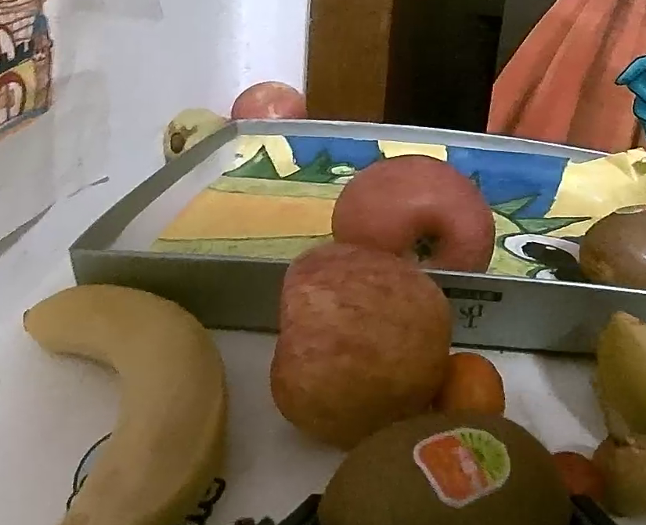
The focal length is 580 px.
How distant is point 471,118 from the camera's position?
29.27 inches

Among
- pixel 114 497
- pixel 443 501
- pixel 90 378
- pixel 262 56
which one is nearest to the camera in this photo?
pixel 443 501

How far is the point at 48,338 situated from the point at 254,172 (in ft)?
0.800

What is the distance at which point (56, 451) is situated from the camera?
0.191 meters

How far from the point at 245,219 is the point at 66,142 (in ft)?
0.418

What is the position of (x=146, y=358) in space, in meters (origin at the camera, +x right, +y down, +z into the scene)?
(-0.064, 0.032, 0.199)

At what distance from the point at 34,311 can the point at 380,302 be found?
0.169 m

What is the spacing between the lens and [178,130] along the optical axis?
0.438 m

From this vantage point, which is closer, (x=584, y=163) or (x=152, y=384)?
(x=152, y=384)

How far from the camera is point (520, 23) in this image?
66.8cm

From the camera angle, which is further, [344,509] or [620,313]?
[620,313]

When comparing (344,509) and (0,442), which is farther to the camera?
(0,442)

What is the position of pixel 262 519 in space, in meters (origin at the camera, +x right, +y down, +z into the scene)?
(-0.021, 0.077, 0.165)

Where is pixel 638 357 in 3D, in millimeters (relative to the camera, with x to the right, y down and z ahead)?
(107, 30, 174)

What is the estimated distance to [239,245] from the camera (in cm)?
33.3

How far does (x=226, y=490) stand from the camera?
6.94 inches

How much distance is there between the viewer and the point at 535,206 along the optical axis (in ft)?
1.297

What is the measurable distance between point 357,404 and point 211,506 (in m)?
0.058

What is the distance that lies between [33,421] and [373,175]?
170 mm

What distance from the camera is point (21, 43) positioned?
0.272 metres

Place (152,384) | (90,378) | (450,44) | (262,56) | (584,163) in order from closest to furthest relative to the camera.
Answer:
(152,384), (90,378), (584,163), (262,56), (450,44)

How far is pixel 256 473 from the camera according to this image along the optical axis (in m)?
0.183

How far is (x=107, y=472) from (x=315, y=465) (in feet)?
0.231
